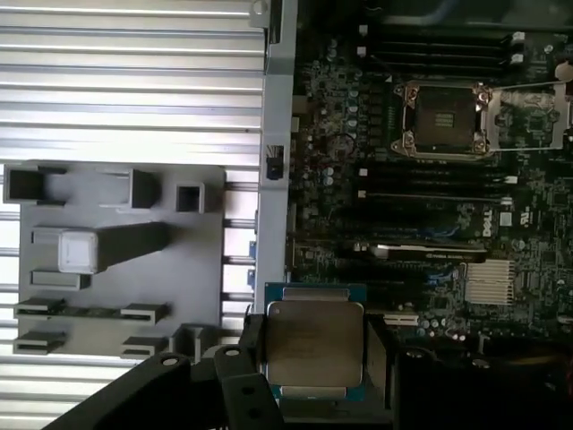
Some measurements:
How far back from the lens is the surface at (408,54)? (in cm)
34.6 centimetres
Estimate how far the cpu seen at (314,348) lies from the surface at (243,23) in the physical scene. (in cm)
34.3 centimetres
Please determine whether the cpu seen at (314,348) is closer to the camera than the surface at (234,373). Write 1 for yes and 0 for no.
0
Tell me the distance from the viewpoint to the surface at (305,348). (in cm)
15.6 centimetres
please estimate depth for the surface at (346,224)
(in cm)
35.4 centimetres
